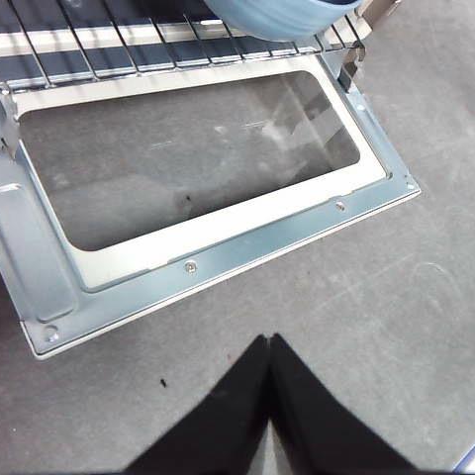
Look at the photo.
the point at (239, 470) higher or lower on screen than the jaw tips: lower
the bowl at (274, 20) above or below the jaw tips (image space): above
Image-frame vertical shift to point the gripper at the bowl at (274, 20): up
